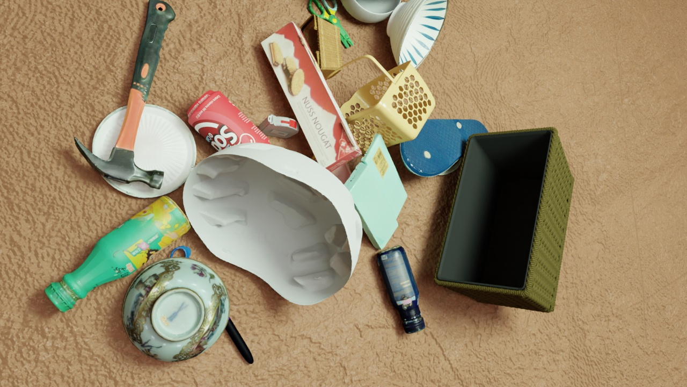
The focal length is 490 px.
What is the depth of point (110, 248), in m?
0.693
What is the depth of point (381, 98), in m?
0.834
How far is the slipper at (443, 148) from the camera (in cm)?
102.6
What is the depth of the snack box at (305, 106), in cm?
87.4
